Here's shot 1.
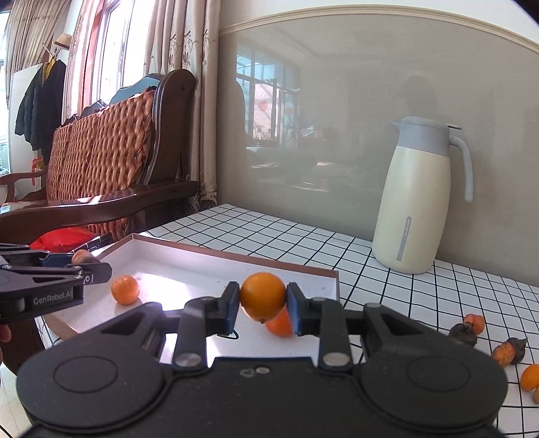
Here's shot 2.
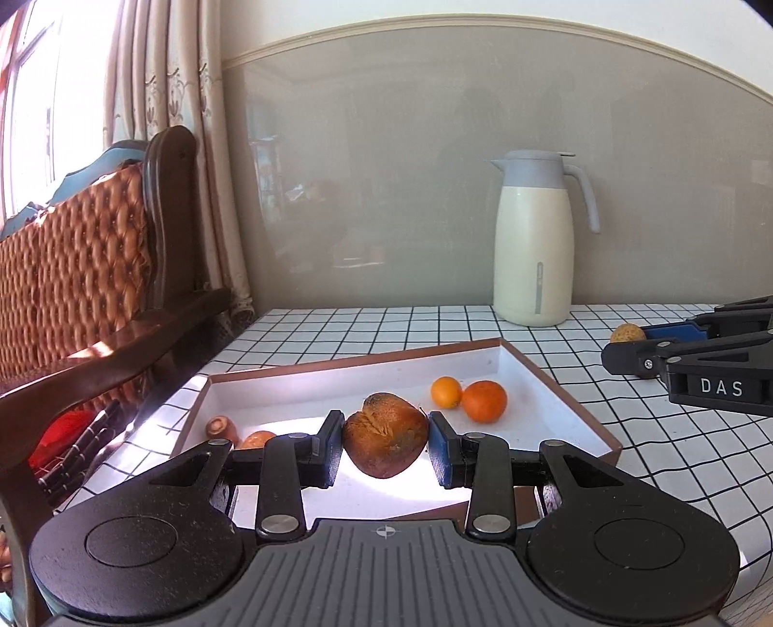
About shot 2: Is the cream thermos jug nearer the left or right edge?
right
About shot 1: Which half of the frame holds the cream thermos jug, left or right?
right
